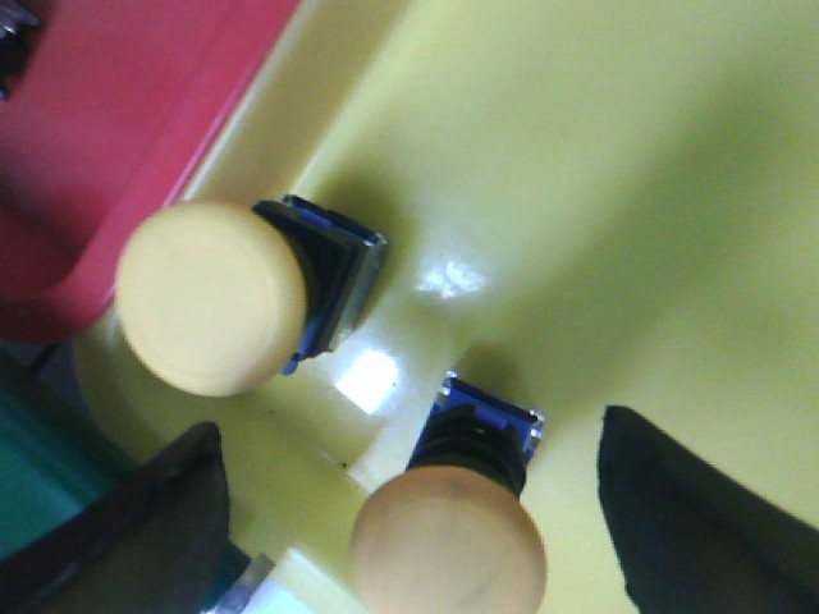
Where does the glossy yellow tray near (x=614, y=205) sit, left or right, with respect to the gripper?
=> right
Left or right: which way must the jaws travel to line up with the red tray near (x=115, y=115)?
=> left
Teleop check: in the wrist view, should I jog up or down to line up with the glossy yellow tray near (x=614, y=205), and how far?
=> 3.1 centimeters up
